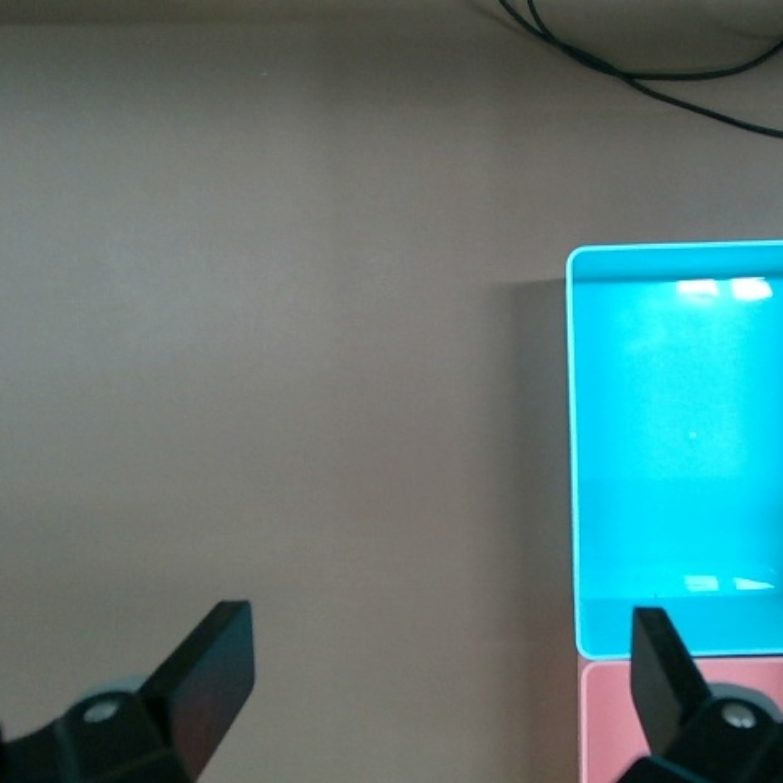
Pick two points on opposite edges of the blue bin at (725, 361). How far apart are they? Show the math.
Real span ≈ 32.0 cm
Edges: (723, 245), (733, 654)
Span in the image = √((733 − 723)² + (654 − 245)²) = 409 px
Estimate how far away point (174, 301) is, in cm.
59.5
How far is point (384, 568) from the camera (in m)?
0.601
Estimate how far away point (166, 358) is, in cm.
59.7
